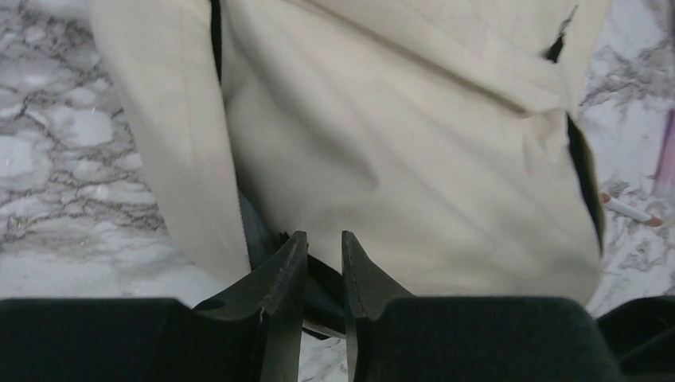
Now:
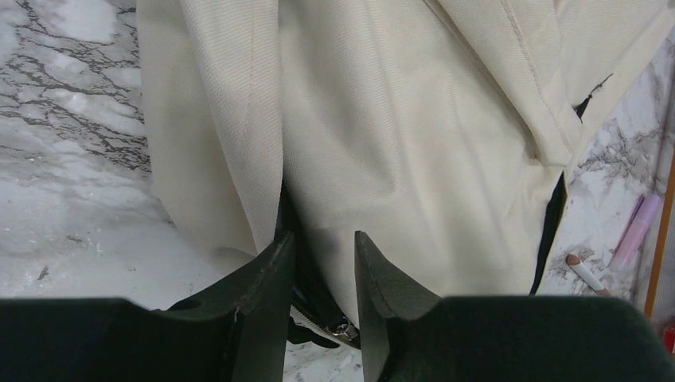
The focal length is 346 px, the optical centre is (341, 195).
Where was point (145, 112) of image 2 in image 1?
[150, 183]
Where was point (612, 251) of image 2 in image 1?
[652, 177]
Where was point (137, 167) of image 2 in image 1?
[158, 227]
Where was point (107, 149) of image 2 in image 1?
[131, 220]
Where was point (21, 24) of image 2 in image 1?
[50, 149]
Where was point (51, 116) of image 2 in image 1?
[86, 208]
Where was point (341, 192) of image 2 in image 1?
[313, 203]
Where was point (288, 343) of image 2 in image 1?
[325, 341]
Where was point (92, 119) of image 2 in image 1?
[115, 201]
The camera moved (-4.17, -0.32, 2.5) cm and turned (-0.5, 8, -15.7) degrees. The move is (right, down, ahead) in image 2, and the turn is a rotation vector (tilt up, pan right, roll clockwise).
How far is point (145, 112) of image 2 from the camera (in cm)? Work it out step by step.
Same point in image 1: (150, 183)
Lens distortion: small
Corrected for the turn = (150, 183) rotated by (0.5, -8, 15.7) degrees = (94, 116)
Disparity in x = 94 - 145 = -51 px
Pixels from centre = 94 - 341 = -247 px
Depth = (focal length * move right - pixels from centre * move ahead) / disparity = (346 * (-4.17) - (-247) * 2.5) / (-51) = (-1442.82 - (-617.5)) / (-51) = -825.32 / (-51) = 16.2 cm
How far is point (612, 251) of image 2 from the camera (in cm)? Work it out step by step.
Same point in image 1: (652, 177)
Lens distortion: small
Corrected for the turn = (652, 177) rotated by (0.5, -8, 15.7) degrees = (569, 246)
Disparity in x = 569 - 612 = -43 px
Pixels from centre = 569 - 341 = 228 px
Depth = (focal length * move right - pixels from centre * move ahead) / disparity = (346 * (-4.17) - 228 * 2.5) / (-43) = (-1442.82 - 570) / (-43) = -2012.82 / (-43) = 46.8 cm
